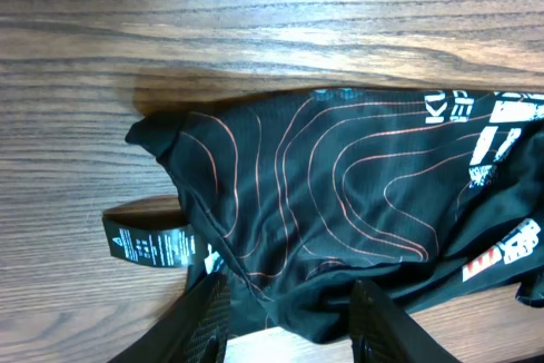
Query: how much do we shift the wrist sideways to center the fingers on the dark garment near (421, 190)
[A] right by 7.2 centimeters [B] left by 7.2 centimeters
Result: [A]
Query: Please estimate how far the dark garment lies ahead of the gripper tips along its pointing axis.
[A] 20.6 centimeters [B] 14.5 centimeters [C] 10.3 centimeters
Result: [C]
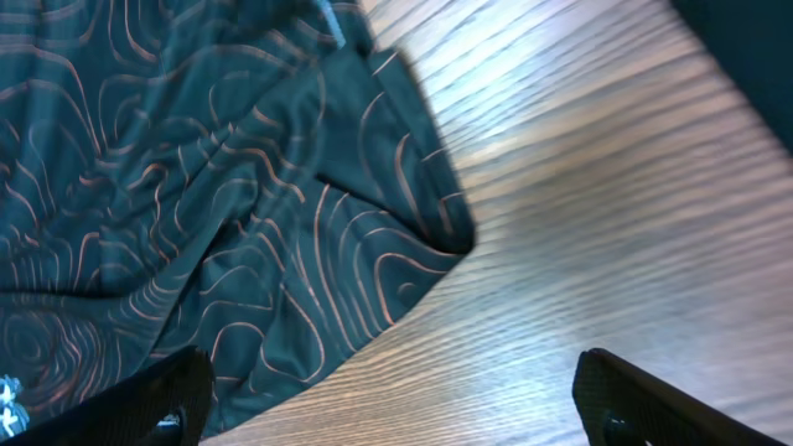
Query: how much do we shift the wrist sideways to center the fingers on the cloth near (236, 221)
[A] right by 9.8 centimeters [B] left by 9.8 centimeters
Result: [B]
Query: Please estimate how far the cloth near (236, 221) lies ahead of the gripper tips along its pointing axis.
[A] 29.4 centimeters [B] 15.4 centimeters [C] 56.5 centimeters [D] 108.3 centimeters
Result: [B]
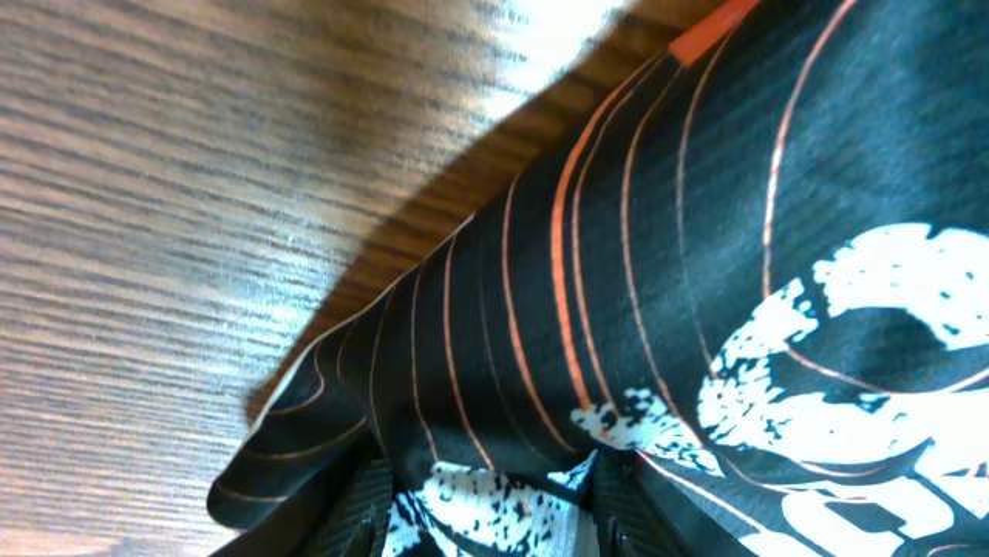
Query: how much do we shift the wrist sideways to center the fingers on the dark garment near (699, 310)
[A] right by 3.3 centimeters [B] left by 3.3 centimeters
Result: [A]
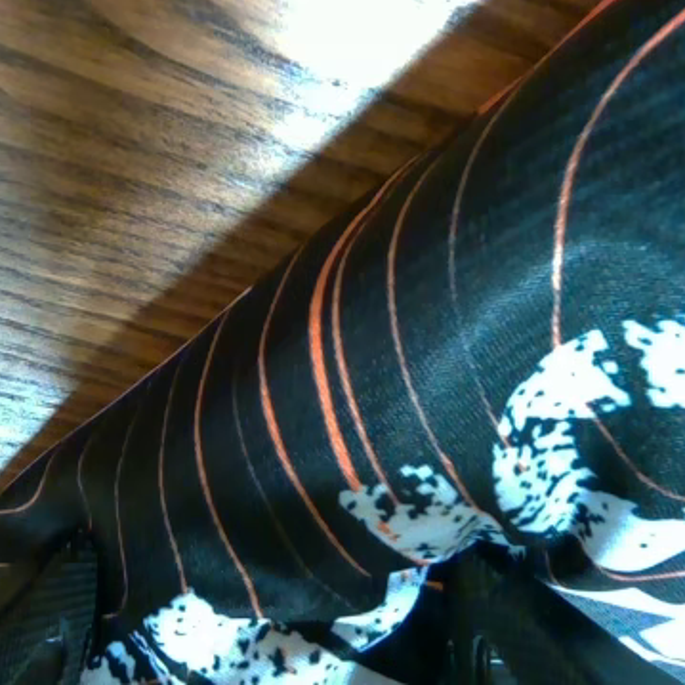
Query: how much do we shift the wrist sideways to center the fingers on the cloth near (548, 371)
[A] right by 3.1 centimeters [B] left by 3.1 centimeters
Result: [A]
